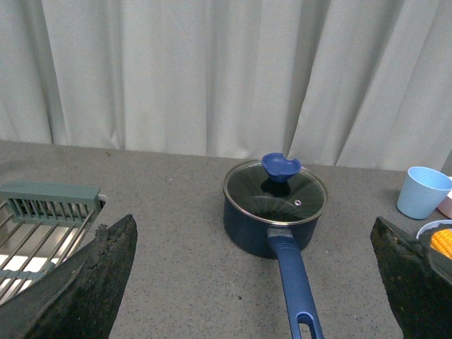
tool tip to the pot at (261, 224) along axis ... 23.5 centimetres
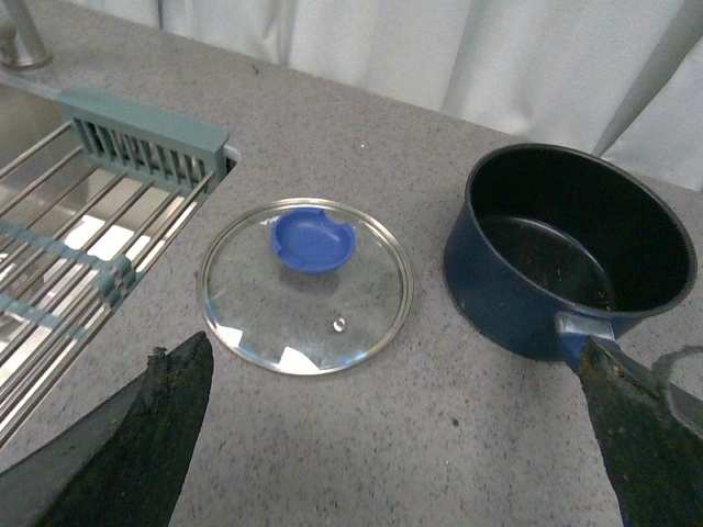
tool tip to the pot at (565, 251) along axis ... 28.9 centimetres
